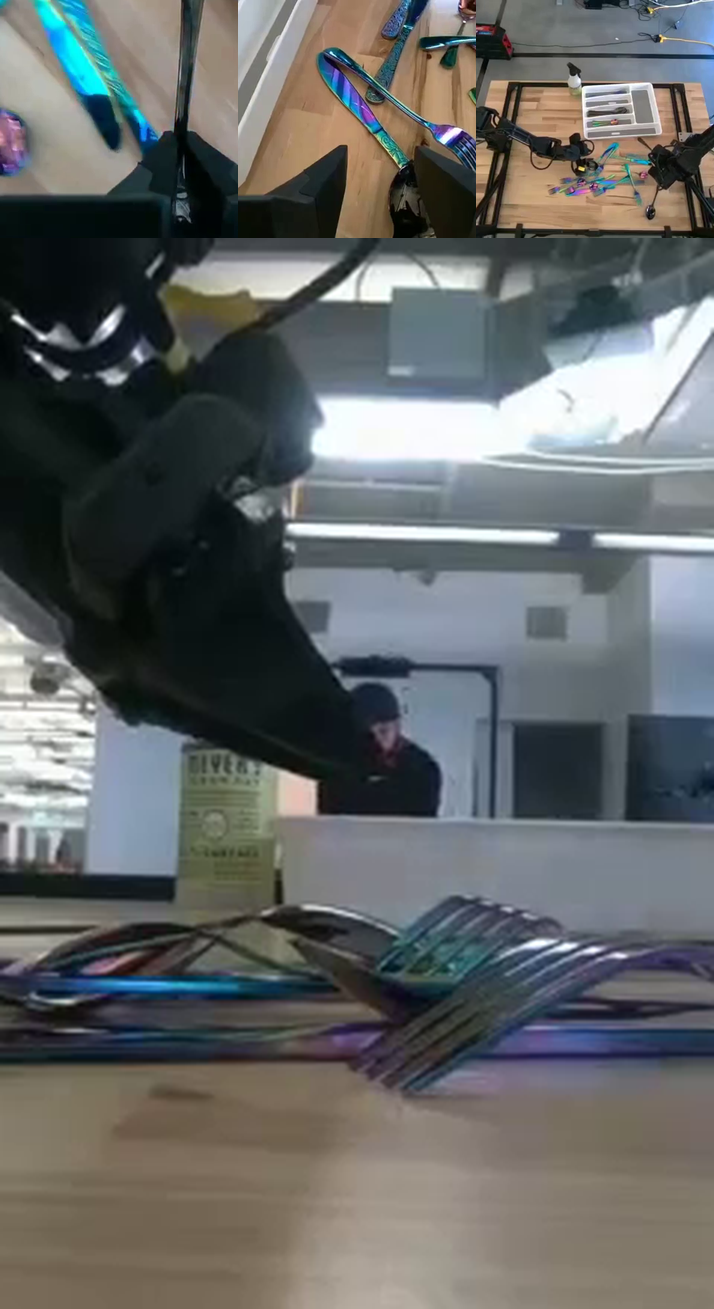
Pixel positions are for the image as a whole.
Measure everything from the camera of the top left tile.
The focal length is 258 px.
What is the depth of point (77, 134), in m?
0.17
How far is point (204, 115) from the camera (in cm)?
19.5
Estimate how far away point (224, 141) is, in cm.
19.8
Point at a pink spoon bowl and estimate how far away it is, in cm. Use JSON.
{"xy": [2, 141], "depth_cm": 15.6}
